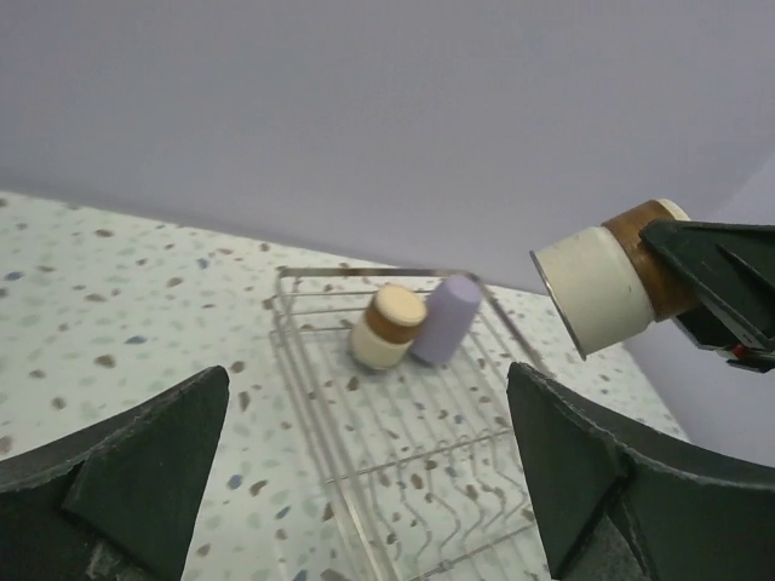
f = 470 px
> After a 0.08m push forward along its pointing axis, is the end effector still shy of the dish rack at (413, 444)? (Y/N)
Y
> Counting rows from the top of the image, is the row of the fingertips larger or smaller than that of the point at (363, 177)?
Larger
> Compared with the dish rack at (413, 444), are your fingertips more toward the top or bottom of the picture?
Top
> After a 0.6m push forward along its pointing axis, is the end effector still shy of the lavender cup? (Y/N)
N
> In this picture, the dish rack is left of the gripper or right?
Right
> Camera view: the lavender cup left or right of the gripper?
Right
